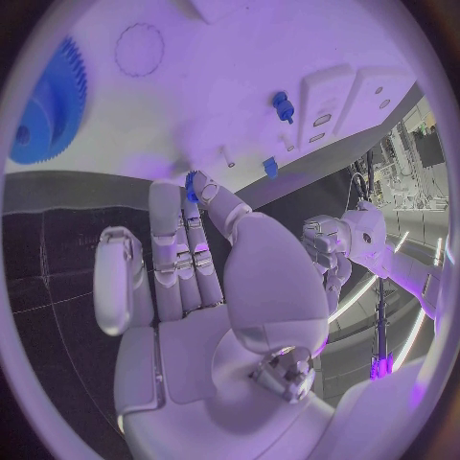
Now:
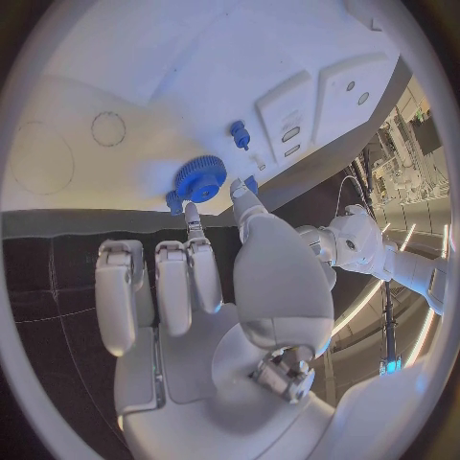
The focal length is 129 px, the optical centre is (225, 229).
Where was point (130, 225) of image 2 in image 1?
[134, 200]
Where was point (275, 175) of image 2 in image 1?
[291, 161]
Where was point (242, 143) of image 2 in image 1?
[286, 115]
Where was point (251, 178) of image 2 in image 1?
[271, 160]
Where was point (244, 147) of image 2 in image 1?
[289, 119]
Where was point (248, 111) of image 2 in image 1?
[294, 85]
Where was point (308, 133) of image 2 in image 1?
[334, 123]
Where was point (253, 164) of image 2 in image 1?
[280, 143]
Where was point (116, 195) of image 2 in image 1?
[125, 155]
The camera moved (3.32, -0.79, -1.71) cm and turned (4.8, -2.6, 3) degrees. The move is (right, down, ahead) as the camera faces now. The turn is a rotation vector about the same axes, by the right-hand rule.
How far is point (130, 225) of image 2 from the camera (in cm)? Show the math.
Same point in image 1: (134, 200)
Lens distortion: too large to triangulate
Depth by eye ≈ 17.1 cm
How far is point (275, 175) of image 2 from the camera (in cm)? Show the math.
Same point in image 1: (291, 161)
Lens distortion: too large to triangulate
Depth by eye ≈ 23.6 cm
